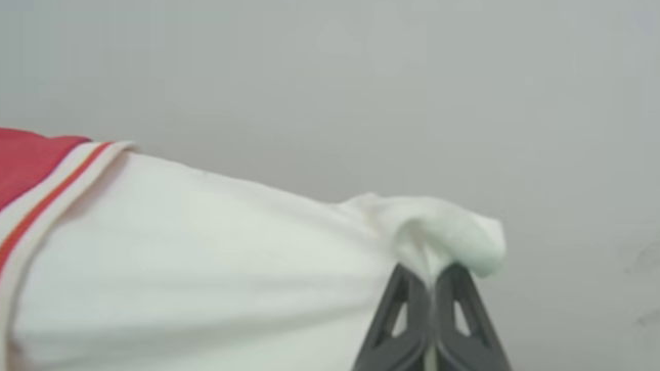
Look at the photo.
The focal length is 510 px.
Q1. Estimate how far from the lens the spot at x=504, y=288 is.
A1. 51.4 cm.

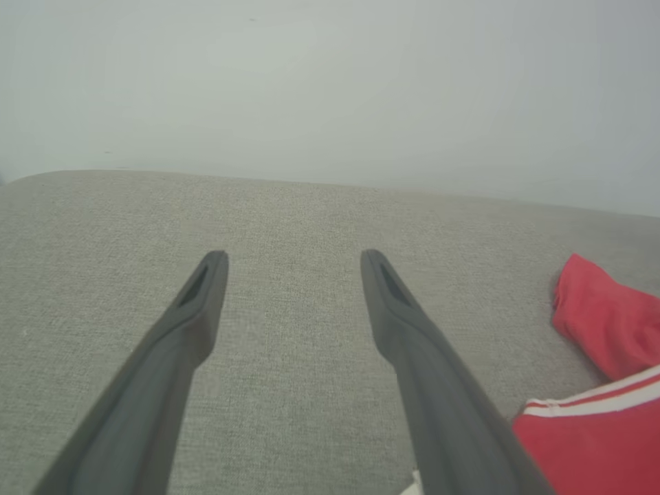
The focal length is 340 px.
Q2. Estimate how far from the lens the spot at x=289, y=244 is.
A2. 30.3 cm.

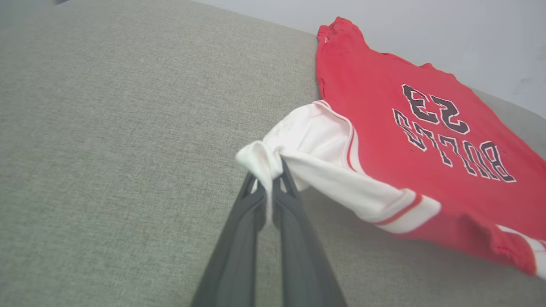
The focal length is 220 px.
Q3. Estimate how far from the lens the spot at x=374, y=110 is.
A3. 26.9 cm.

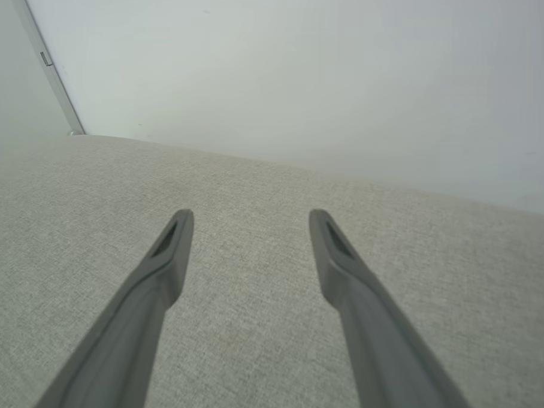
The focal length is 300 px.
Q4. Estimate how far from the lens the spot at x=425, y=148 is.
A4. 44.4 cm.

